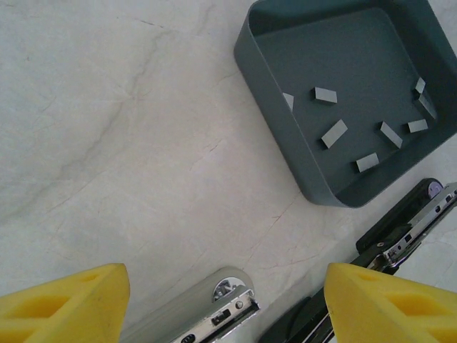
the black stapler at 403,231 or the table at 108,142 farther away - the black stapler
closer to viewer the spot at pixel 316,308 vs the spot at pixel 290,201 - the spot at pixel 316,308
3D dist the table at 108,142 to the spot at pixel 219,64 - 118 mm
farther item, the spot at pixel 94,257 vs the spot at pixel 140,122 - the spot at pixel 140,122
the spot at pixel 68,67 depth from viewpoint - 195 mm
